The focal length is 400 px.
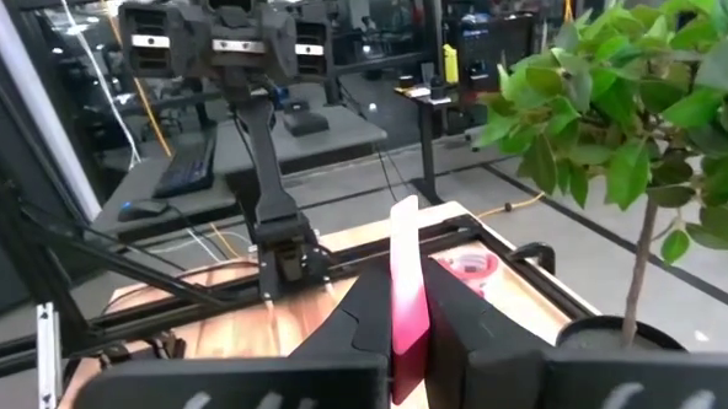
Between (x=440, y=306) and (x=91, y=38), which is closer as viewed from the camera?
(x=440, y=306)

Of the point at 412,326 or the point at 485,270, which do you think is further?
the point at 485,270

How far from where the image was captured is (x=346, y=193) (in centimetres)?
339.2

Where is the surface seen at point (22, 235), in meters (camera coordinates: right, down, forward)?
(-0.481, 0.043, 0.557)

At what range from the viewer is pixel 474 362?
56mm

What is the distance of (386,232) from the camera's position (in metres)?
0.863

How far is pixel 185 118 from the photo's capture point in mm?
3442

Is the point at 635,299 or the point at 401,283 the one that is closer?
the point at 401,283

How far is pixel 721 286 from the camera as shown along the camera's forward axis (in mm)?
1861

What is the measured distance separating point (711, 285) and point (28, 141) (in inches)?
161.05

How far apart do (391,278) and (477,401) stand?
0.040 meters

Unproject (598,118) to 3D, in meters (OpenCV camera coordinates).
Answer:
(0.169, -0.062, 0.285)

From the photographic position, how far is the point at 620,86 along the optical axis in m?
0.249

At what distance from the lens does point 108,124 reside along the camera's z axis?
3.345m

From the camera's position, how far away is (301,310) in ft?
2.215

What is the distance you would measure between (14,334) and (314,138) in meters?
2.293

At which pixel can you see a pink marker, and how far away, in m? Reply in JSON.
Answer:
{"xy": [406, 280], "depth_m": 0.089}

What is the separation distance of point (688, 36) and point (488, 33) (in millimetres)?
2283
